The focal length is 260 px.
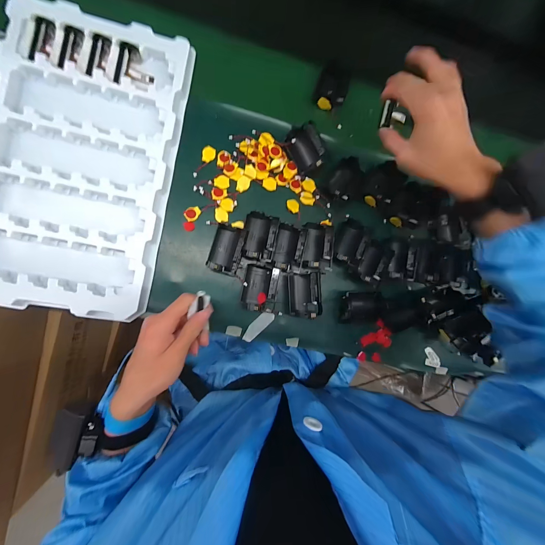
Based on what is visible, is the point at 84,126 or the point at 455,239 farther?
the point at 455,239

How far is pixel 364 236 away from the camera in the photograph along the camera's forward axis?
0.43 meters

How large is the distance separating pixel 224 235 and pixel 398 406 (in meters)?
0.35

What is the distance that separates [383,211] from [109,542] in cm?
52.4

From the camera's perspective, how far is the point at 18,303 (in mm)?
355

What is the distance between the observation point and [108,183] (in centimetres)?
37.2

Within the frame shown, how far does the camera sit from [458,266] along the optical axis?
1.495 feet

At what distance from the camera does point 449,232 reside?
46.1cm

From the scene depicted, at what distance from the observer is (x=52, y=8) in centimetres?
36.2

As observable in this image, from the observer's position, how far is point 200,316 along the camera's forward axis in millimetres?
323

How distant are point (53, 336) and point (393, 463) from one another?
2.198 feet

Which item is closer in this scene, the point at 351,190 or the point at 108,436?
the point at 108,436

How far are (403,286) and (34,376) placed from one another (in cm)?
74.7

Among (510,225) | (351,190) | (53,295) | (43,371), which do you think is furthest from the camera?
(43,371)

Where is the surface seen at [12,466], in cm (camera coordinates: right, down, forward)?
(-50.3, 37.4, 50.0)

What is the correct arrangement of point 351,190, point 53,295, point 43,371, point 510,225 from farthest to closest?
point 43,371
point 351,190
point 53,295
point 510,225

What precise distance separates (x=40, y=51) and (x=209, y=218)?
0.32 m

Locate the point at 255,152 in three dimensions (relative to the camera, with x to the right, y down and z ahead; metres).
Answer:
(-0.028, -0.194, 0.418)

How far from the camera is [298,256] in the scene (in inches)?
16.16

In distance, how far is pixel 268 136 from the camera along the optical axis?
425 millimetres

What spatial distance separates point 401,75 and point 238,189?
0.840 ft

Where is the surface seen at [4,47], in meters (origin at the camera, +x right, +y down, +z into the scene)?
(-0.360, -0.302, 0.347)

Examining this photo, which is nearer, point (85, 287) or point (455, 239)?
point (85, 287)
